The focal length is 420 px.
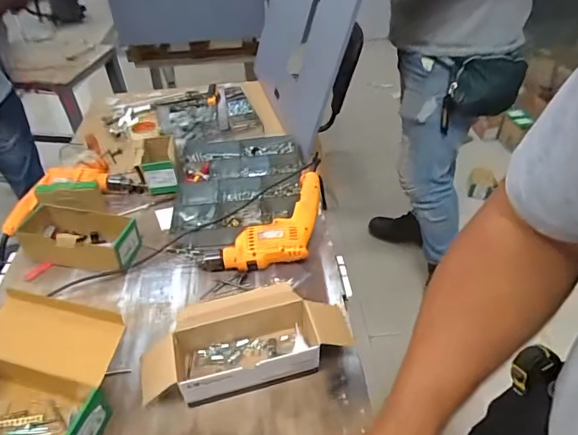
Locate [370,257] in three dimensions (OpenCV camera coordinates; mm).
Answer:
(333, 166, 1748)

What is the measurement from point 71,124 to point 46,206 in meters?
0.996

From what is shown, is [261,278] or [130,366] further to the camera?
[261,278]

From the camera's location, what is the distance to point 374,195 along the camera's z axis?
1752 mm

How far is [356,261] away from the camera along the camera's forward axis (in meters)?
1.724

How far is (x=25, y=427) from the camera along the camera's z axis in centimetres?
63.8

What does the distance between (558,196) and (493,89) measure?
94.1 centimetres

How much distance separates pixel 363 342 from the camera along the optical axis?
1428mm

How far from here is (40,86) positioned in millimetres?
1568

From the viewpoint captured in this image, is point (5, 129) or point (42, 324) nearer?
point (42, 324)

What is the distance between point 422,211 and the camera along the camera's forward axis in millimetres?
1365

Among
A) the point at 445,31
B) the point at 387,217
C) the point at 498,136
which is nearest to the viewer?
the point at 445,31

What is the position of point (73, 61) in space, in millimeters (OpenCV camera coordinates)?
(-872, -631, 1697)

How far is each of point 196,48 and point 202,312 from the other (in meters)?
1.743

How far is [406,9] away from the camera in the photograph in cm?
116.4

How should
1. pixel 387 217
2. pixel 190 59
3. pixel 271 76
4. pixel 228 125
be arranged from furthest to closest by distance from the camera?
1. pixel 190 59
2. pixel 387 217
3. pixel 271 76
4. pixel 228 125

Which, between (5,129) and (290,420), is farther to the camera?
(5,129)

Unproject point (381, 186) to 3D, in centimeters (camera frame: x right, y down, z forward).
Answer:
(37.5, -12.5, 173.4)

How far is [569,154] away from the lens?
280mm

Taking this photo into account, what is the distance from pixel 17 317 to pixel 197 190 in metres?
0.519

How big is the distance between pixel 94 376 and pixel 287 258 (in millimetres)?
402

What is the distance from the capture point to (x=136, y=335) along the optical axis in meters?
0.755

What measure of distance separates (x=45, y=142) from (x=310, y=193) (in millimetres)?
1858
